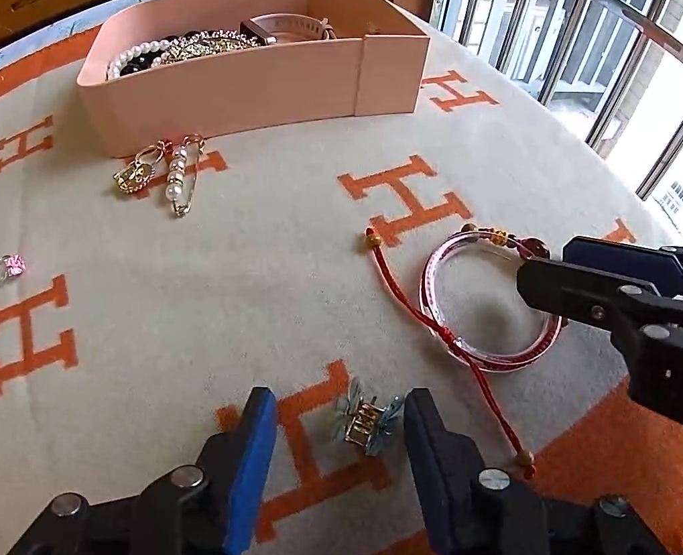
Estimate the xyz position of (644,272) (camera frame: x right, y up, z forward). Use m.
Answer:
(0.119, 0.004, 0.130)

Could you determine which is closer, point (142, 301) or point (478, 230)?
point (142, 301)

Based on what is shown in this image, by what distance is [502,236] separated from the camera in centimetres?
16.5

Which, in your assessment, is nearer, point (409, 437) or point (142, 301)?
point (409, 437)

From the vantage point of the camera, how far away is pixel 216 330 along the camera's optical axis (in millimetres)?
141

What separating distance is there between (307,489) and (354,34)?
0.899 ft

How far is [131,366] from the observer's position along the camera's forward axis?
13.0 cm

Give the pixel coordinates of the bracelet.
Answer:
[483, 304]

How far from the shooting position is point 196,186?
179mm

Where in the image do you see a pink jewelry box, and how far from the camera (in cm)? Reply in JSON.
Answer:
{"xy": [263, 70], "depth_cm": 17.6}

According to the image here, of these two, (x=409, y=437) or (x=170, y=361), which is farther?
(x=170, y=361)

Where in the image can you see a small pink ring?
(7, 268)

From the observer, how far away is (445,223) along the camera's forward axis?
17.6cm

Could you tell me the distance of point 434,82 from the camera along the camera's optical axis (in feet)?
0.812

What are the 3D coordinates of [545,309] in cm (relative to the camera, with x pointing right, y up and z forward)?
(7.3, -1.1, 13.5)

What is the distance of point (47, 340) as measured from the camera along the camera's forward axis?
5.17 inches

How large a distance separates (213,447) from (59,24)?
0.511 metres

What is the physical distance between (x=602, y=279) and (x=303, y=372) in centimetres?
10.5

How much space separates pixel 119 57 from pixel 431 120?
0.655 ft

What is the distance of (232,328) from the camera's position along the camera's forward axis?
142 mm
